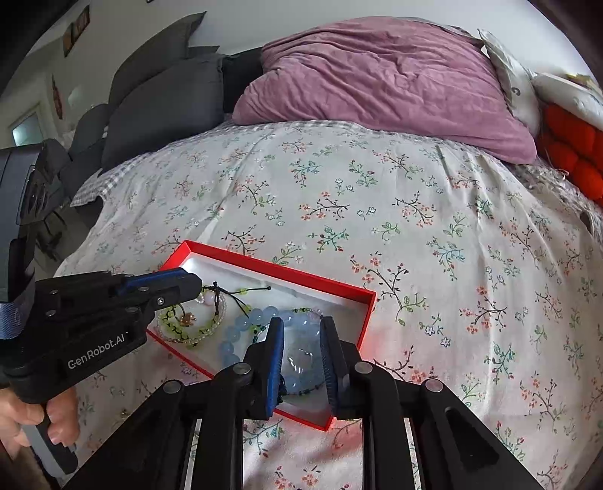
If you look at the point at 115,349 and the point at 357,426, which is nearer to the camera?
the point at 115,349

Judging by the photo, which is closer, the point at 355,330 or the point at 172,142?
the point at 355,330

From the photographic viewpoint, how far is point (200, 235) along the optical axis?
0.28 meters

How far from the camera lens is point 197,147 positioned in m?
0.45

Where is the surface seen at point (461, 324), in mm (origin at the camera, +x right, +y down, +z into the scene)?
(143, 54, 169)

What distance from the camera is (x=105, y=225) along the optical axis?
402mm

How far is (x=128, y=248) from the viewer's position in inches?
11.64

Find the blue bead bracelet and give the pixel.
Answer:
(239,329)

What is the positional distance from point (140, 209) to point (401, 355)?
53.0 cm

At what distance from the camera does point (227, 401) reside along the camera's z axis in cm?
6.1

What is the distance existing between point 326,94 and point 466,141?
0.34 metres

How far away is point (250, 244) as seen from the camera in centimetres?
26.0

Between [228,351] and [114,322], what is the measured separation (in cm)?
8.6

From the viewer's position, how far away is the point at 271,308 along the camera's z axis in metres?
0.16

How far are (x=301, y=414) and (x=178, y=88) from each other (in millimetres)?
939

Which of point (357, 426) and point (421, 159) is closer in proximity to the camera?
point (357, 426)

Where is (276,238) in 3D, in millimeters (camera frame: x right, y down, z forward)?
(-29, -30, 260)

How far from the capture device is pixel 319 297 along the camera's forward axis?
6.54 inches
